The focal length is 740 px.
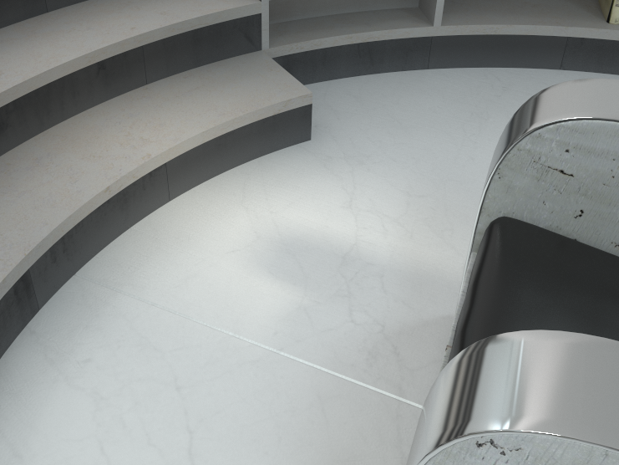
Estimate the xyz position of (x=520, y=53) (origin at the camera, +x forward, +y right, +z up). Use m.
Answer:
(2.80, 0.79, 0.67)

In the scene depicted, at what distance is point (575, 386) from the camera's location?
2.65 ft

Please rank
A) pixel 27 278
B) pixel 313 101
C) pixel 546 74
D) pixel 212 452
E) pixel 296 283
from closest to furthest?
pixel 212 452, pixel 27 278, pixel 296 283, pixel 313 101, pixel 546 74

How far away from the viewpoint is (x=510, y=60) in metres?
2.82

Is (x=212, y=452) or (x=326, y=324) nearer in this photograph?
(x=212, y=452)

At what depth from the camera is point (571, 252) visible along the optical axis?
1342 millimetres

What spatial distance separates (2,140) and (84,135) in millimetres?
222

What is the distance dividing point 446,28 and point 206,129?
1101mm

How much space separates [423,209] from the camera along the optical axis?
2.13 meters

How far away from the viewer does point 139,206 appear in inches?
79.6

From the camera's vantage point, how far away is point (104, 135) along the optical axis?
6.77 ft

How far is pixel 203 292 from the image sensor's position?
1835 mm

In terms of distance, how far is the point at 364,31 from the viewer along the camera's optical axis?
8.72 feet

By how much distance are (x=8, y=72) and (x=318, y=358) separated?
116 centimetres

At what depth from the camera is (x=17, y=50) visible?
2.09m

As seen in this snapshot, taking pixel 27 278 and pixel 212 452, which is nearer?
pixel 212 452

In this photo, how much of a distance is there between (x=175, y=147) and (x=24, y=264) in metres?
0.56

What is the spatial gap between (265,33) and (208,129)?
56 cm

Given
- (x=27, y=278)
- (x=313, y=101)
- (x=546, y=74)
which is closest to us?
(x=27, y=278)

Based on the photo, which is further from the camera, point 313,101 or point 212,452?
point 313,101

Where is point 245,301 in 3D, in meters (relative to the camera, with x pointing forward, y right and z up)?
(1.82, -0.16, -0.17)

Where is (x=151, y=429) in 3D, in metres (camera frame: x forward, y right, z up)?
(1.52, -0.32, -0.40)

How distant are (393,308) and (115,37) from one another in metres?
1.15
